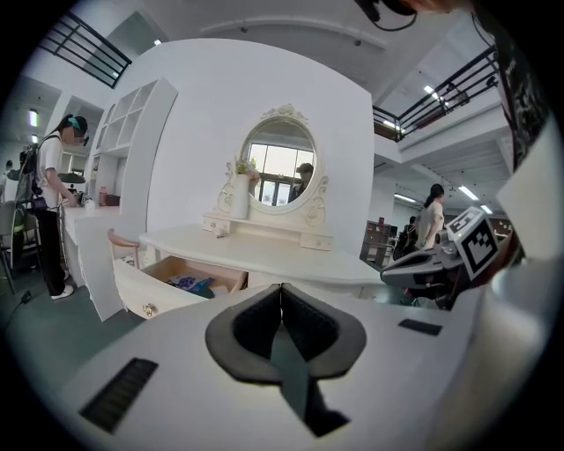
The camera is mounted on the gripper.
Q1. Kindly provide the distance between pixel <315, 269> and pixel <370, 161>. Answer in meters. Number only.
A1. 0.860

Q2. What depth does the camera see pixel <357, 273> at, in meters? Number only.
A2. 0.442

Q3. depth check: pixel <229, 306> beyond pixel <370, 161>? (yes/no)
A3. No.

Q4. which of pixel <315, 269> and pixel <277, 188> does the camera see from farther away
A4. pixel <277, 188>

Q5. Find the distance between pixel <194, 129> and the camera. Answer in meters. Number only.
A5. 0.774

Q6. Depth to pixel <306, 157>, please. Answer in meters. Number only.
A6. 0.800

